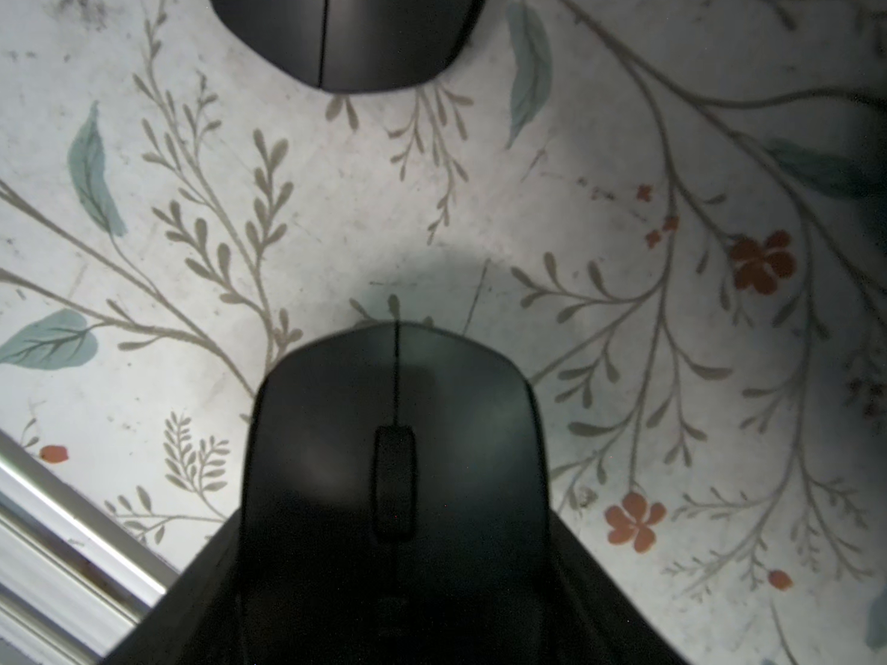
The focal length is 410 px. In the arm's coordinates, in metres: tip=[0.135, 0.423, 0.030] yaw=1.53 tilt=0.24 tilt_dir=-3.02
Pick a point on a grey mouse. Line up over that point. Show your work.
Grey mouse: at (358, 14)
Going straight down, the gripper lands at: (403, 474)
Offset right in the image ≈ -0.008 m
Offset up in the image ≈ 0.100 m
Image right, in the arm's axes = (cos(yaw), sin(yaw)) = (cos(1.53), sin(1.53)) = (0.041, 0.999)
Image up, in the arm's axes = (-sin(yaw), cos(yaw)) = (-0.999, 0.041)
Move = offset right × image right + offset up × image up = -0.008 × (0.041, 0.999) + 0.100 × (-0.999, 0.041) = (-0.100, -0.004) m
Target = tip + move = (0.135, 0.423) + (-0.100, -0.004) = (0.035, 0.419) m
Length of the move = √((-0.100)² + (-0.004)²) = 0.100 m
Lined up before the move (within 0.02 m)? 0.100 ≥ 0.02, so no
